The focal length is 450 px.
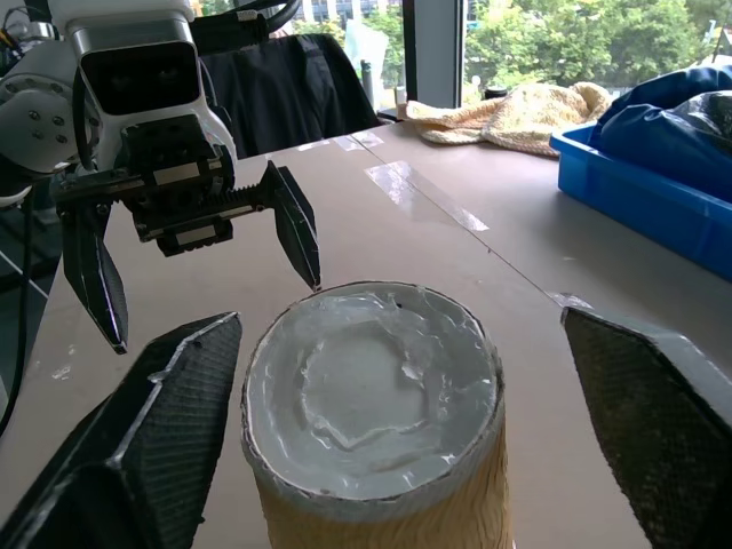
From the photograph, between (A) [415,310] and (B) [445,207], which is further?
(B) [445,207]

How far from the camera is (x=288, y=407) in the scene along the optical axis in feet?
0.288

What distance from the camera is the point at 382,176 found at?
554 millimetres

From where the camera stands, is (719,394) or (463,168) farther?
(463,168)

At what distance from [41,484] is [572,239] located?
424mm

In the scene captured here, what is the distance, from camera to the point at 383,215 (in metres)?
0.474

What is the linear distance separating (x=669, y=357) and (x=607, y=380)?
16mm

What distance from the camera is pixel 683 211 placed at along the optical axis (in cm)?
34.4

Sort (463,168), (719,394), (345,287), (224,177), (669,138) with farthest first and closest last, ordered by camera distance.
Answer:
(463,168), (669,138), (224,177), (345,287), (719,394)

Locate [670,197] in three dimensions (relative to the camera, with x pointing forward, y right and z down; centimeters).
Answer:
(34.4, 24.1, -6.2)

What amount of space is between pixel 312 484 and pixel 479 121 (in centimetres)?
64.8

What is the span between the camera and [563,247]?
1.301 feet

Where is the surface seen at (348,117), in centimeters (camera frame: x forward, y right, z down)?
(113.0, -2.8, -40.1)

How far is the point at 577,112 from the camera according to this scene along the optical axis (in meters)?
0.590

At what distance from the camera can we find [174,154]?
0.648ft

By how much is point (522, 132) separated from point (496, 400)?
22.16 inches

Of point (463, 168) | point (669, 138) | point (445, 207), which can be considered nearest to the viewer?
point (669, 138)

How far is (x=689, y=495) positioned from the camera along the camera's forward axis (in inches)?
2.45

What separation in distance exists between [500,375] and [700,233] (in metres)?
0.348

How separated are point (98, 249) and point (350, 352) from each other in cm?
14.8

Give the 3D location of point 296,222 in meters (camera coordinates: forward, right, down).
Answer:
(0.214, -0.030, -0.026)

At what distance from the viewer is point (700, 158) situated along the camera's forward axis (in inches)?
13.38

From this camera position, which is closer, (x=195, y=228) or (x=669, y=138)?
(x=195, y=228)
